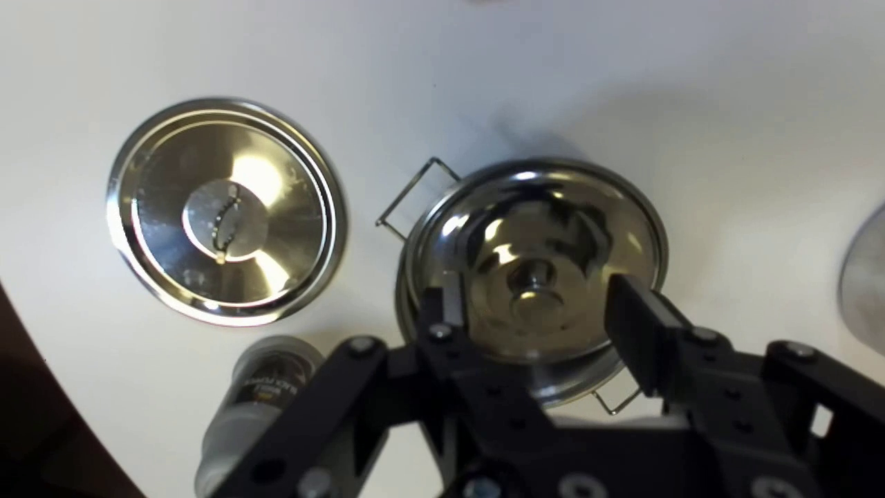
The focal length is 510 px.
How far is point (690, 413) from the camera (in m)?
0.104
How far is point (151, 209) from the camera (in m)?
0.214
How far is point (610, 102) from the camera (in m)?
0.206
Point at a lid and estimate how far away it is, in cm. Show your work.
Location: (225, 203)
Opposite edges: (144, 123), (310, 299)
Size in the image = √((310 - 144)² + (299 - 123)²) = 242 px
True size ≈ 9.8 cm
Depth = focal length · true size / size in the image = 510 · 9.8 / 242 = 20.7 cm
